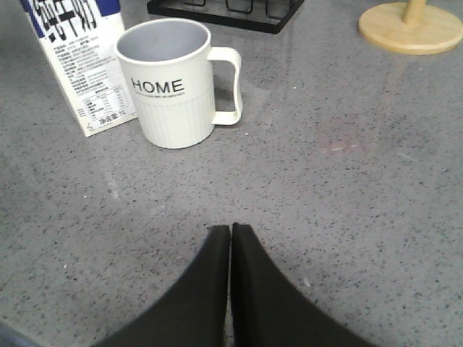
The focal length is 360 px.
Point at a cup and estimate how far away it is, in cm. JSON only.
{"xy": [170, 82], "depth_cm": 29.6}
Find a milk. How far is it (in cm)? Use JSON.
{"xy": [79, 64], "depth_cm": 33.1}
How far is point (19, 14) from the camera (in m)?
0.565
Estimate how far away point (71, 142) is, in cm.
36.6
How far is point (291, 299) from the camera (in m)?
0.070
